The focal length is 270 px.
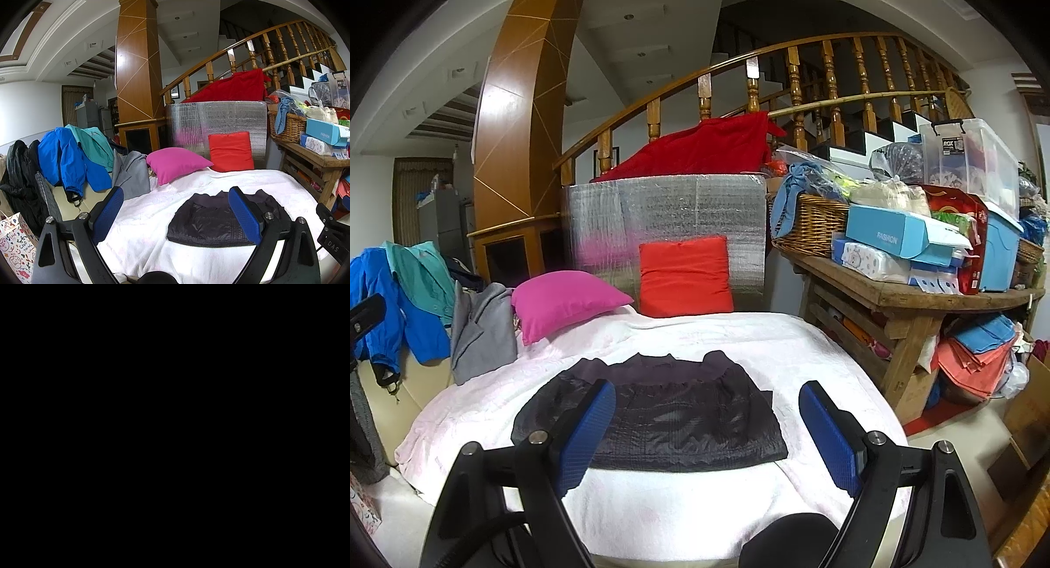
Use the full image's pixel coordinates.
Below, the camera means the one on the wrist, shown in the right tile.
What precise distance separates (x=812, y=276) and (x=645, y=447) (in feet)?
3.727

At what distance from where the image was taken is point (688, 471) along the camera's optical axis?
0.378m

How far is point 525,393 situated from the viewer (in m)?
0.545

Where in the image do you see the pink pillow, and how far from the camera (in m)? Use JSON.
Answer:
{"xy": [565, 302], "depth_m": 0.743}

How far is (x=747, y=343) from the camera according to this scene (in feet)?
2.541

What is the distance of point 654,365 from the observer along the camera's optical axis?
0.627m

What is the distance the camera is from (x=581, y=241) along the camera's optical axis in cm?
116.4

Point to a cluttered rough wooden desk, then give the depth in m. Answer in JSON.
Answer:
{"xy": [915, 302], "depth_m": 0.504}

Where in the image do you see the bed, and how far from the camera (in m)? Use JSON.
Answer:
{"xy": [788, 349], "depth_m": 0.746}

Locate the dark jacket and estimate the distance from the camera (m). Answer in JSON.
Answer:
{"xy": [674, 420], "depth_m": 0.424}

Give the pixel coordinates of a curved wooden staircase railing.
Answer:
(788, 79)

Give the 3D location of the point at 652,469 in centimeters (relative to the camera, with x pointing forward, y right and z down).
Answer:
(37.0, -8.4, 26.1)

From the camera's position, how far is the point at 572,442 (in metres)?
0.071

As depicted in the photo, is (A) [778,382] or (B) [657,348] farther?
(B) [657,348]

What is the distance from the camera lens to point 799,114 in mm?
1049

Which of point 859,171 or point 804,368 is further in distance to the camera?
point 859,171

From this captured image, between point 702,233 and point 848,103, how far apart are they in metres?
1.129

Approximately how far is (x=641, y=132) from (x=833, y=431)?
4.749 m

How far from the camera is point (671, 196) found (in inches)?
44.04

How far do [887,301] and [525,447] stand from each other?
2.097ft

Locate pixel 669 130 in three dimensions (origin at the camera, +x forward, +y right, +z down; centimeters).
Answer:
(362.2, -56.4, -286.1)

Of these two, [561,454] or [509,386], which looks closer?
[561,454]
